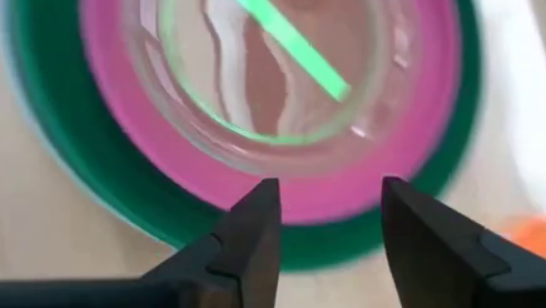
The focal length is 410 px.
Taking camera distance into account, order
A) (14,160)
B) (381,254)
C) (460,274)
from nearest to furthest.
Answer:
(460,274), (14,160), (381,254)

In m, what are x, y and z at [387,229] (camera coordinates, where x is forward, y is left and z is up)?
(0.099, -0.028, -0.018)

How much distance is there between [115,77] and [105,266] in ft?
0.299

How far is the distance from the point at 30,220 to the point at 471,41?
0.256 m

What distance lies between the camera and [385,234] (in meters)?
0.101

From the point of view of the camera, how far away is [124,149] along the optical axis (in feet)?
0.571

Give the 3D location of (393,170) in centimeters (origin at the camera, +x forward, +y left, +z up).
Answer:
(21.0, -6.3, -0.9)

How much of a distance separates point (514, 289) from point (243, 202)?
0.055m

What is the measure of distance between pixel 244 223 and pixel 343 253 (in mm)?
133

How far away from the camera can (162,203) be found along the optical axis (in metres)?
0.178

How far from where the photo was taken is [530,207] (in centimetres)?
29.9

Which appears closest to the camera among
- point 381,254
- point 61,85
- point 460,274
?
point 460,274

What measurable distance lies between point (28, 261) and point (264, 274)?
0.509 feet

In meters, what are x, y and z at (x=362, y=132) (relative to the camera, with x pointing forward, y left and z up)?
(0.212, -0.047, 0.012)

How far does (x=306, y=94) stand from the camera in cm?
21.3

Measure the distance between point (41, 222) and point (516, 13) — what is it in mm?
360

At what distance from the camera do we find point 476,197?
0.283 meters

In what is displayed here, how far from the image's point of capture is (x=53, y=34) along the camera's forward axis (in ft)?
0.550

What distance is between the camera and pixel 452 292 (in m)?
0.067

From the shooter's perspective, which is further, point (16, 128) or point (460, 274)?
point (16, 128)

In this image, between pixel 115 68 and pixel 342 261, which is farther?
pixel 342 261

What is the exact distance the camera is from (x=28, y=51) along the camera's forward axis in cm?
16.4

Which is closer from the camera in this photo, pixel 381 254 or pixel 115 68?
pixel 115 68
